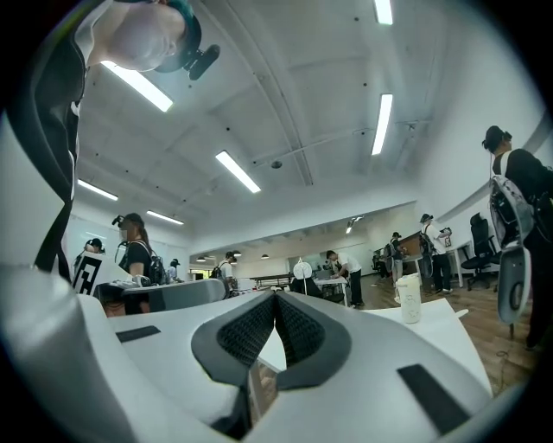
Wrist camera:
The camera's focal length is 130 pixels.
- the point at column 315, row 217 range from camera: 3.2 metres
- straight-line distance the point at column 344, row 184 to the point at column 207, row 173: 3.6 metres
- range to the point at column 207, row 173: 2.9 metres
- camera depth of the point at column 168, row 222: 3.9 metres
